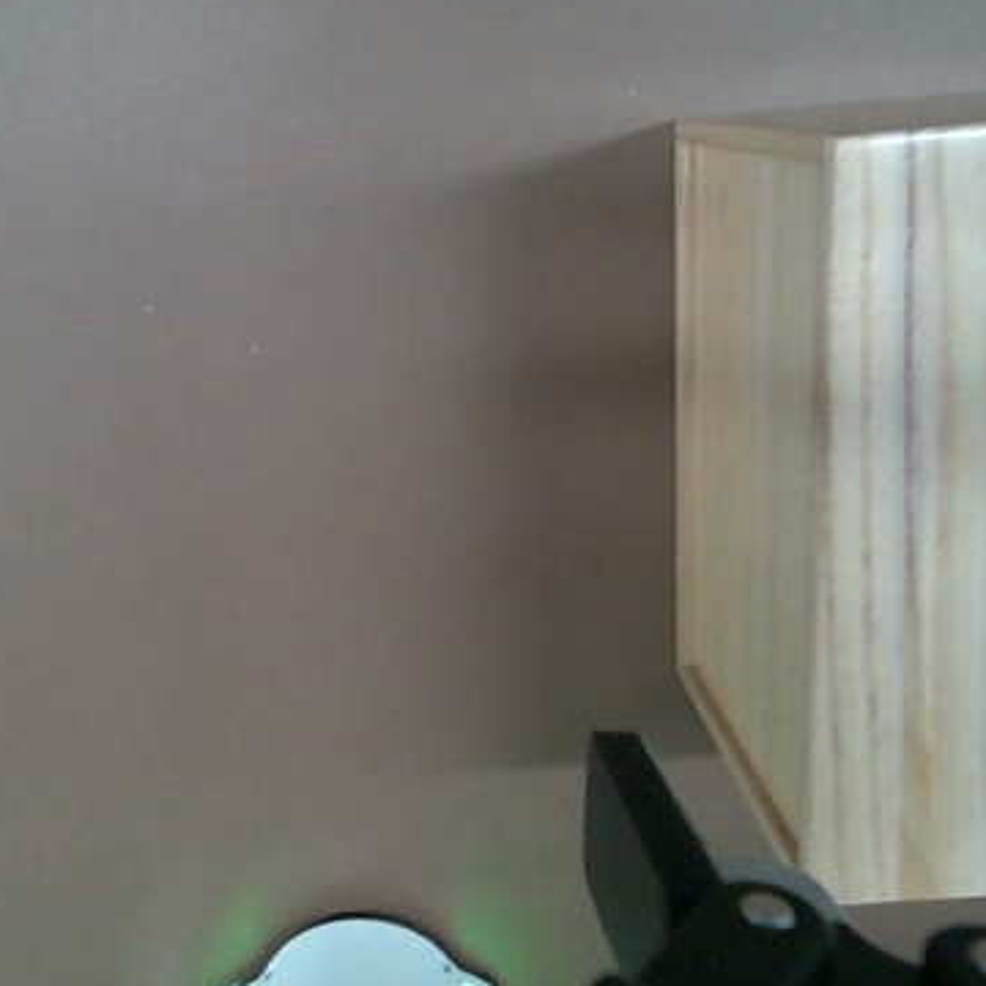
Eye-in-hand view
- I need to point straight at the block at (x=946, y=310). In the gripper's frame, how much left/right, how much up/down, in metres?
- Right: 0.240 m, up: 0.072 m.
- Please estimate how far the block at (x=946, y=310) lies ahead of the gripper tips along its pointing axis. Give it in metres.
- 0.245 m.
